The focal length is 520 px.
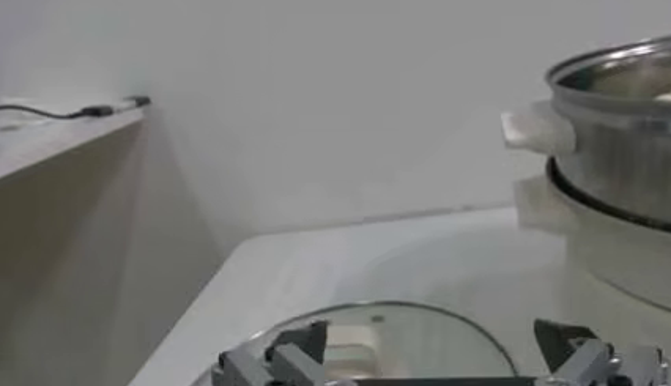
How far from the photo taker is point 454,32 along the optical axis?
63.8 centimetres

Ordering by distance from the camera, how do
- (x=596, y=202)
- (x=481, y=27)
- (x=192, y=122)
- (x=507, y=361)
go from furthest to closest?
(x=192, y=122) → (x=481, y=27) → (x=507, y=361) → (x=596, y=202)

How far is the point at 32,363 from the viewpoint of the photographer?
0.957 meters

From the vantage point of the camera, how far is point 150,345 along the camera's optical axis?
89.8cm

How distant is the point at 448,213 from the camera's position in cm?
71.5

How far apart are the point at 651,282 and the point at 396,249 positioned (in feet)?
1.219

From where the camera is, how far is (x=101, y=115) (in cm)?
70.1

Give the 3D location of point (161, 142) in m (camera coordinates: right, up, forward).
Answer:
(-0.240, 0.070, 0.767)

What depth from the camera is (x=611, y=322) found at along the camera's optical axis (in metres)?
0.330

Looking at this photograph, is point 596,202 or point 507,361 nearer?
point 596,202

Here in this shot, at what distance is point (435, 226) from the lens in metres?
0.687

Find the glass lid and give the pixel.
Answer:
(416, 326)

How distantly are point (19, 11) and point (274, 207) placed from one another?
16.34 inches

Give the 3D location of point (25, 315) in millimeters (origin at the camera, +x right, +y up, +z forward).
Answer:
(-507, -204, 920)

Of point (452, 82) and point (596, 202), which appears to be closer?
point (596, 202)

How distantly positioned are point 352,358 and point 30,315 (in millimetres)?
750

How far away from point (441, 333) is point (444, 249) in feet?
0.575

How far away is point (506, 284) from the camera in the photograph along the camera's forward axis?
1.698ft
